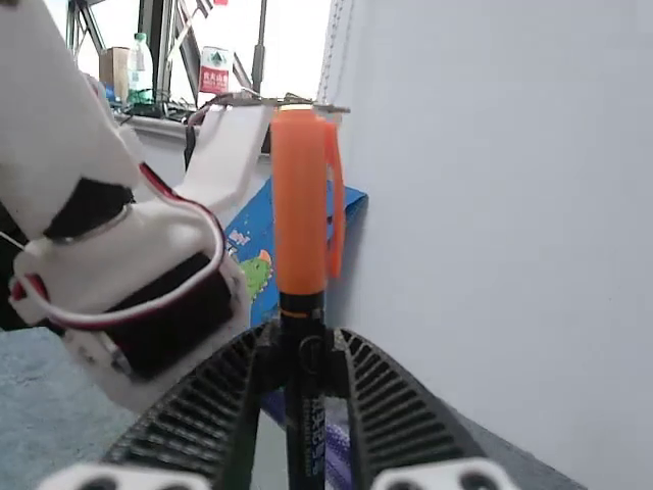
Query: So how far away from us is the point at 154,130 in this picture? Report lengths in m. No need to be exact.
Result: around 1.08 metres
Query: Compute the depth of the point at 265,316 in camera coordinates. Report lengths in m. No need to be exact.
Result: around 0.57 metres
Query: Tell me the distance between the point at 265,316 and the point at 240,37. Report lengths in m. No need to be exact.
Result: around 0.70 metres
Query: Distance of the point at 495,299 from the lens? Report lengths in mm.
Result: around 500 millimetres
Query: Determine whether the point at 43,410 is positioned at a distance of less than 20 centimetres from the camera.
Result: no
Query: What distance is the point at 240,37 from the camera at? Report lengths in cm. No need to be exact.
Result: around 99 centimetres
